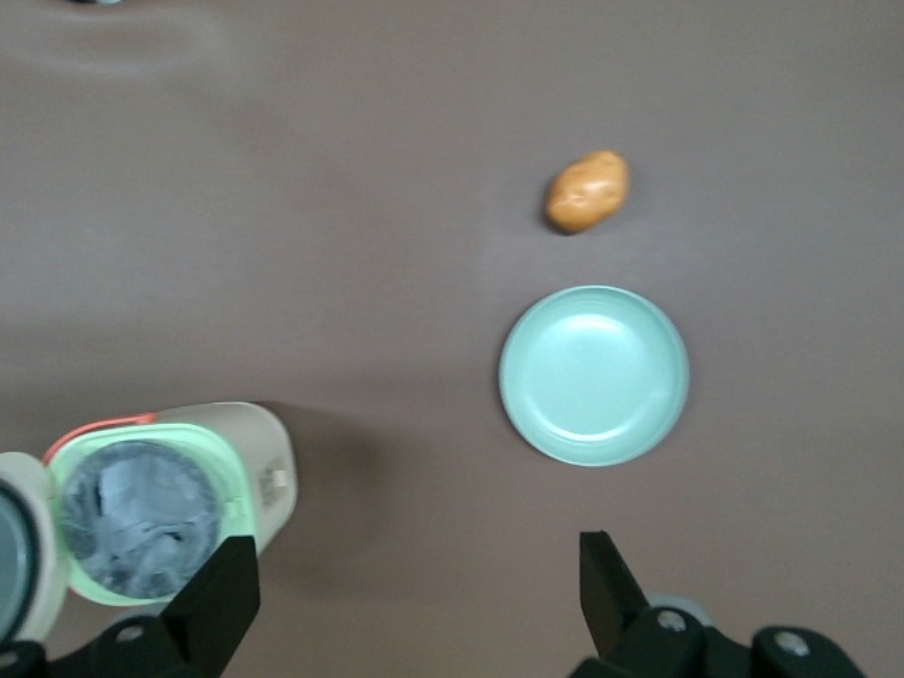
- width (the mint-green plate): 0.204m
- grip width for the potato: 0.064m
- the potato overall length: 0.091m
